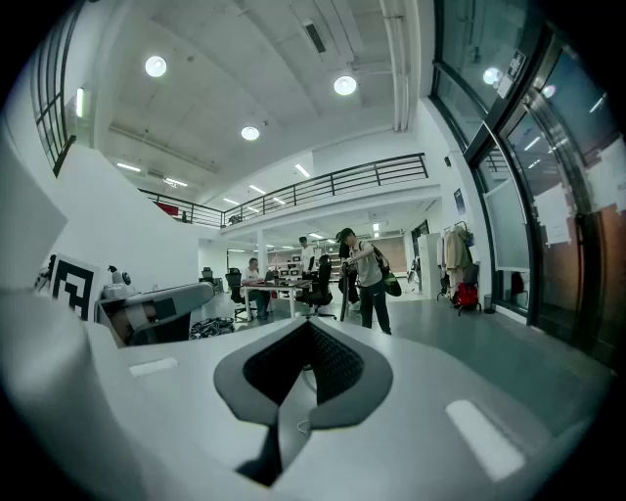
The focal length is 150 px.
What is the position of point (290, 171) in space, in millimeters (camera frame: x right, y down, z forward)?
(-963, -3123, 5820)

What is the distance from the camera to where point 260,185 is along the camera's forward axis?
6.534m

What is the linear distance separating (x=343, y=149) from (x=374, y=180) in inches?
52.87

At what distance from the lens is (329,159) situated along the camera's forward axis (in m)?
3.841

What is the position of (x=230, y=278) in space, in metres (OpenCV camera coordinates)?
(-1.742, 0.700, 2.837)

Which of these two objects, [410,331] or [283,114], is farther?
[283,114]

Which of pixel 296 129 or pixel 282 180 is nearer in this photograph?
pixel 296 129

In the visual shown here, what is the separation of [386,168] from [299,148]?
2.629 metres

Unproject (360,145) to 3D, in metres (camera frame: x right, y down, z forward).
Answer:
(1.294, -2.716, 3.443)

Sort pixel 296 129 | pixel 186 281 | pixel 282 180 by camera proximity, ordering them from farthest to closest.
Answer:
pixel 282 180
pixel 296 129
pixel 186 281

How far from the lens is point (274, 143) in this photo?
4.307 metres

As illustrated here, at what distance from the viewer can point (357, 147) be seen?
3.476 meters

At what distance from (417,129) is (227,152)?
589.3 cm

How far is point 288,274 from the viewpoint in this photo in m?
4.136

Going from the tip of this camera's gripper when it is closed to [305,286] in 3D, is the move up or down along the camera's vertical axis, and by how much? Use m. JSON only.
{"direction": "down", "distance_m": 0.599}

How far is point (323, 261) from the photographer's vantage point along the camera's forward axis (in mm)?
2275

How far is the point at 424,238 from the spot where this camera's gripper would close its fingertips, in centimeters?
391.5

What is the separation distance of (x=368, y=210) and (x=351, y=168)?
1170 millimetres

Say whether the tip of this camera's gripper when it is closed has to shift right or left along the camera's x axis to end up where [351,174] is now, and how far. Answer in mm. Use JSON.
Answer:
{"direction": "right", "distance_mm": 996}

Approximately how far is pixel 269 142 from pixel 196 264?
4438 mm

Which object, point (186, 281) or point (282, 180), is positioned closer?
point (186, 281)

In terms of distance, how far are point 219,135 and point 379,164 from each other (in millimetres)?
4867

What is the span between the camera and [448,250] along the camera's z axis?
1813mm

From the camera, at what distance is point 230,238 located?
5.176 meters

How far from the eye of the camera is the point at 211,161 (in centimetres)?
463.3

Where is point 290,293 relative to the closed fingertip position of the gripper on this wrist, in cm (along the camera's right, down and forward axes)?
(-31.5, 65.3, 199.6)

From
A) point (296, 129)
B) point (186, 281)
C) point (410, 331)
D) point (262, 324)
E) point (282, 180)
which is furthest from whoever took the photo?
point (282, 180)
